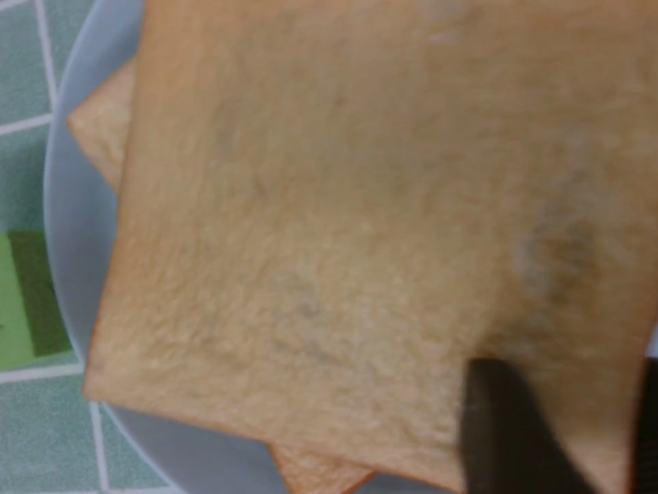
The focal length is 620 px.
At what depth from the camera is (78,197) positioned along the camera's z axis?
17.0cm

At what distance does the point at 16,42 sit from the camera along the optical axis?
218 mm

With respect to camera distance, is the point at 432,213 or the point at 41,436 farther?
the point at 41,436

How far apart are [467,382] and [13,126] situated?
0.606 ft

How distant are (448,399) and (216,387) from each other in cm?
5.0

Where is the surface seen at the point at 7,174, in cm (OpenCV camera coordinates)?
(-11.1, -2.5, 21.6)

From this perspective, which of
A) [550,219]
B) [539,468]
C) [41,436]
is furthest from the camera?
[41,436]

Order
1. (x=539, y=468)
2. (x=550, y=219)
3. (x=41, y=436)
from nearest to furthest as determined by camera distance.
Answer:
(x=539, y=468) → (x=550, y=219) → (x=41, y=436)

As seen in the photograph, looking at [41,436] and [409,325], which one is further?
[41,436]

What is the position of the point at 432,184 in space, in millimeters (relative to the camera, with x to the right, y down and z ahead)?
(19, -12, 116)

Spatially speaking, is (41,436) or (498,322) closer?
(498,322)

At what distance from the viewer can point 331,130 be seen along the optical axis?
4.80 inches

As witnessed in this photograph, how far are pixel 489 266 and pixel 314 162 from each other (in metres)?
0.04

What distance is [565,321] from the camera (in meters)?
0.11

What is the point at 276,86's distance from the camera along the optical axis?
12.5cm

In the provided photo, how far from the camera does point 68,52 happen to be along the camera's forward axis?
21.2 centimetres

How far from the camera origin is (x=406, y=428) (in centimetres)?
11.6

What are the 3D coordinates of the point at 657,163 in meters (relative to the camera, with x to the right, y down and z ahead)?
(0.056, -0.014, 0.106)

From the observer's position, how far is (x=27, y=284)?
0.18 metres

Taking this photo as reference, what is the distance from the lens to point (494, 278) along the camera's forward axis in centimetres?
11.2

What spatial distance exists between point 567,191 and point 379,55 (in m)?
0.04

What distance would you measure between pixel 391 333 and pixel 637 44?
66 mm
